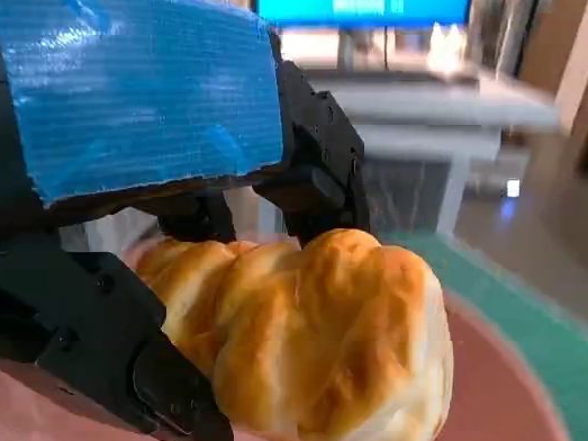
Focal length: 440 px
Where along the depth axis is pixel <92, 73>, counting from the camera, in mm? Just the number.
60
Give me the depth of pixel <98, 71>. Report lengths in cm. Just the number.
6.0
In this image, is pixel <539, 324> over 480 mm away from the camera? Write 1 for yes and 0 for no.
0
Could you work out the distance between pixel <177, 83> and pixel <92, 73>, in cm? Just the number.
1.3
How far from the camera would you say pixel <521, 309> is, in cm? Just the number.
34.7
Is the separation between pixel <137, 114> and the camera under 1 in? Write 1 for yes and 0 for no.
0
